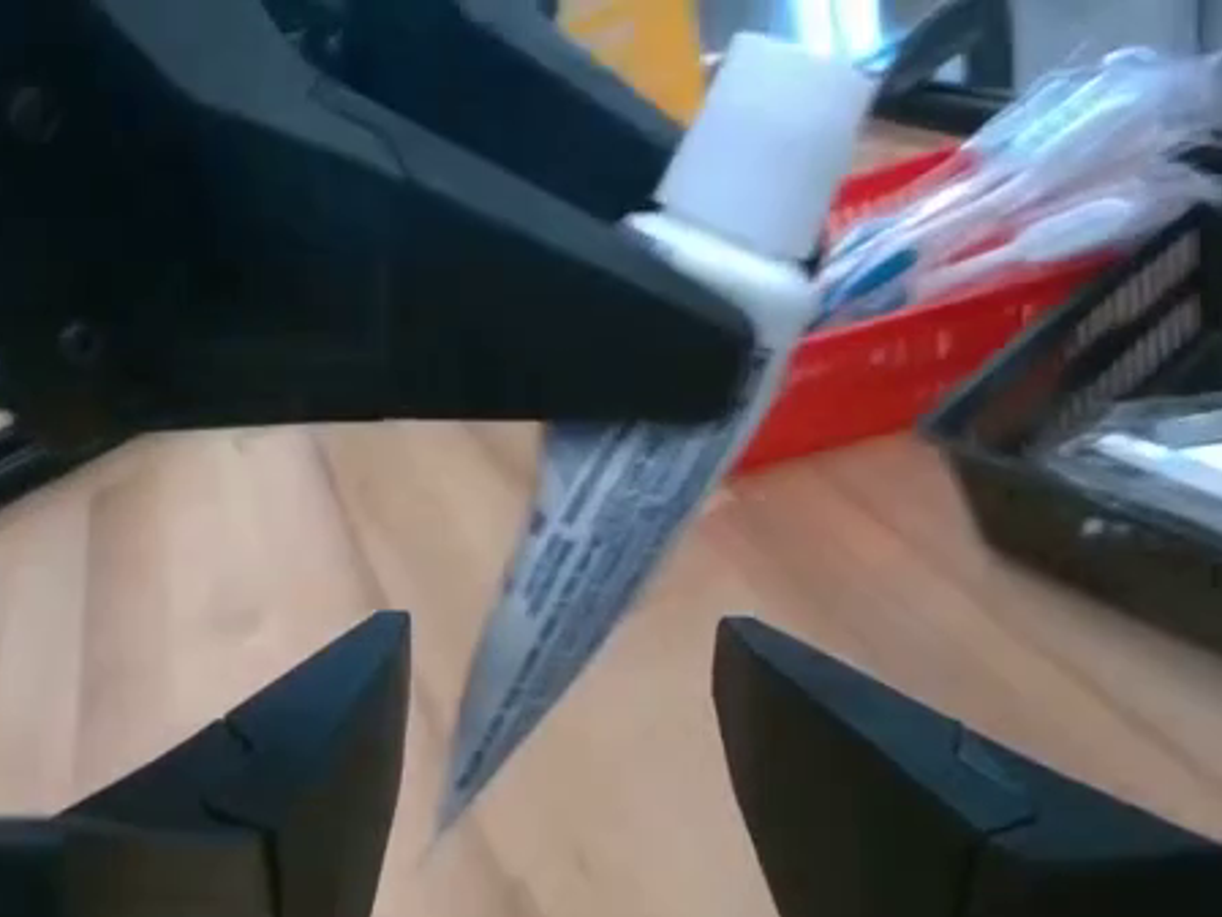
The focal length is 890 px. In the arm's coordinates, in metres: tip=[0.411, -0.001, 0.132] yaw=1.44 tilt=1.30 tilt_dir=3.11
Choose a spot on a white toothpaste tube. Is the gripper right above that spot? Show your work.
White toothpaste tube: pixel (766, 151)
Where the gripper would land: (582, 646)
Offset right in the image ≈ 0.035 m
Offset up in the image ≈ 0.017 m
Image right, in the arm's axes = (cos(yaw), sin(yaw)) = (cos(1.44), sin(1.44)) = (0.130, 0.991)
Image up, in the arm's axes = (-sin(yaw), cos(yaw)) = (-0.991, 0.130)
Move = offset right · image right + offset up · image up = 0.035 · (0.130, 0.991) + 0.017 · (-0.991, 0.130) = (-0.012, 0.037) m
Goal = tip + move = (0.411, -0.001) + (-0.012, 0.037) = (0.399, 0.036) m
Length of the move = √((-0.012)² + 0.037²) = 0.039 m
Lined up (within 0.02 m)? 0.039 ≥ 0.02, so no
